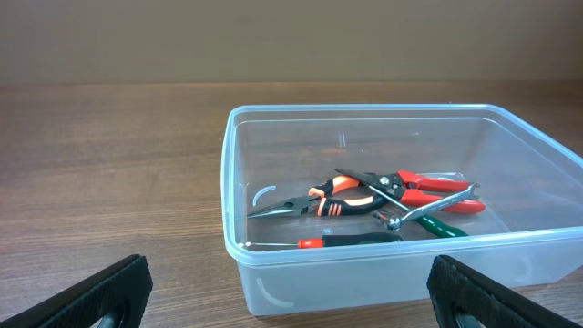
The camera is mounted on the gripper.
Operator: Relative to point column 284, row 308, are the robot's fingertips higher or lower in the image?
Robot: higher
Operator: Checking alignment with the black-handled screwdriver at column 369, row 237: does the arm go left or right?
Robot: right
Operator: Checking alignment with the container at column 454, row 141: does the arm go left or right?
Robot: right
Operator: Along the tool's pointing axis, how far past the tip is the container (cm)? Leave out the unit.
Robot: 26.6
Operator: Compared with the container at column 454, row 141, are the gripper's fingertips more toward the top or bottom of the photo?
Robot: bottom
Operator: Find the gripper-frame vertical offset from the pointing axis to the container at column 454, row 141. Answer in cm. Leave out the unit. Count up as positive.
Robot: -6.1
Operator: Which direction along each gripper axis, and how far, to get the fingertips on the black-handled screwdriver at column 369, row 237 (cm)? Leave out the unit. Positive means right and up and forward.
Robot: 7.3, -11.5, 15.3
